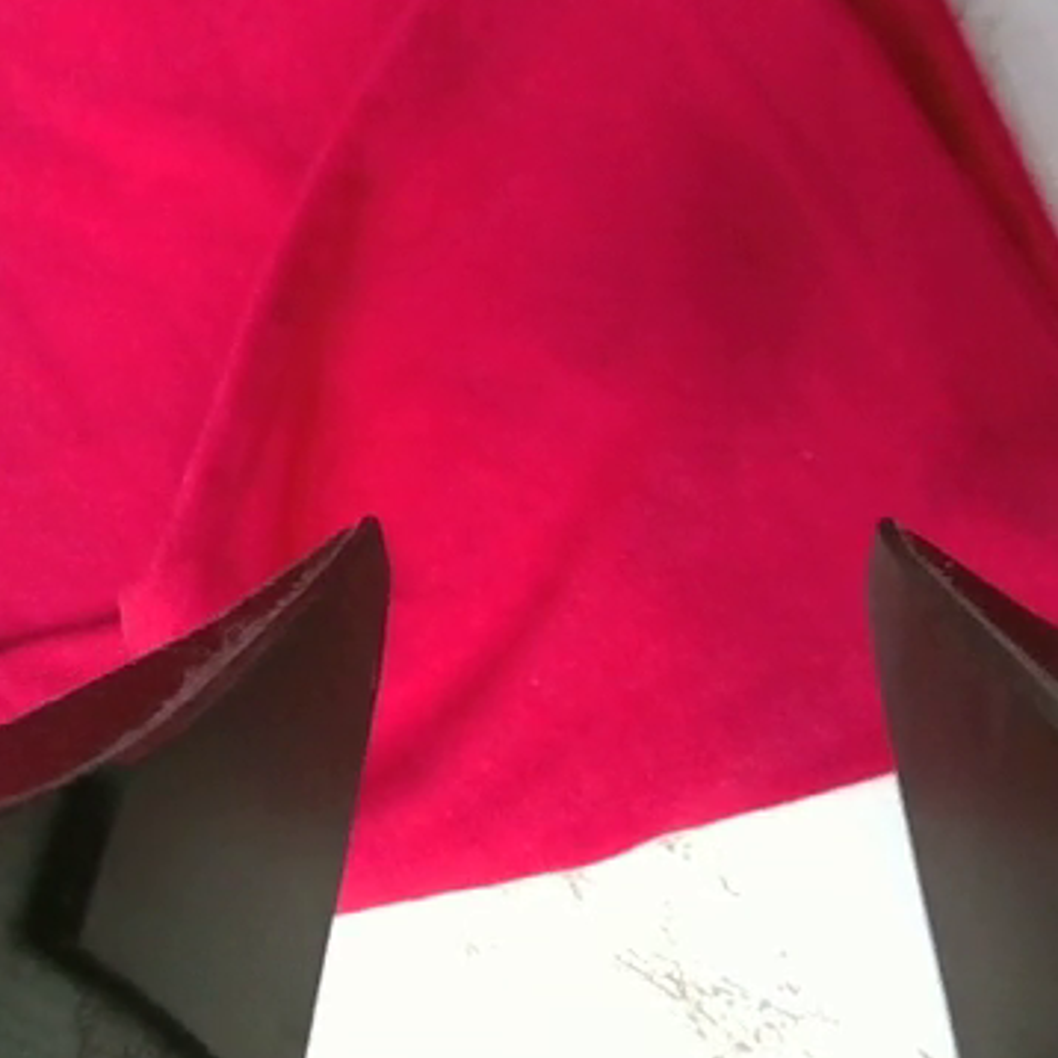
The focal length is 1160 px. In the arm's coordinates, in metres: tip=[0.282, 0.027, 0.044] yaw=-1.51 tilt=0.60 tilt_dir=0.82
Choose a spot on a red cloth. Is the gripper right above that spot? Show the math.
Red cloth: pixel (273, 113)
Where the gripper would land: (718, 446)
Error right in the picture ≈ -0.077 m
Error up in the picture ≈ 0.045 m
Picture right, in the arm's axes = (cos(yaw), sin(yaw)) = (cos(-1.51), sin(-1.51)) = (0.061, -0.998)
Picture up, in the arm's axes = (-sin(yaw), cos(yaw)) = (0.998, 0.061)
Move = error right × picture right + error up × picture up = -0.077 × (0.061, -0.998) + 0.045 × (0.998, 0.061) = (0.040, 0.080) m
New position = tip + move = (0.282, 0.027) + (0.040, 0.080) = (0.322, 0.107) m
Distance to move = √(0.040² + 0.080²) = 0.089 m
Lined up (within 0.02 m)? 0.089 ≥ 0.02, so no
